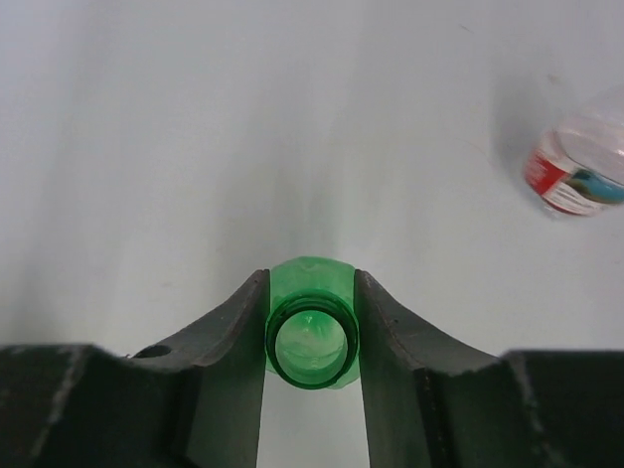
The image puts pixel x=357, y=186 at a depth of 14 inches.
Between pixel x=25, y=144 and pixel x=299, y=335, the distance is 18 inches.
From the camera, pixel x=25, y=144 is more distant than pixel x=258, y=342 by 12 inches.
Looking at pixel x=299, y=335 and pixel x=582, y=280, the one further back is pixel x=582, y=280.
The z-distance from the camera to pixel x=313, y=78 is 16 inches.
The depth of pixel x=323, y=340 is 5 inches.
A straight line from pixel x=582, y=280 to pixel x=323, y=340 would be 11 inches long.
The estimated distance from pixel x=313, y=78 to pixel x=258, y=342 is 13 inches.
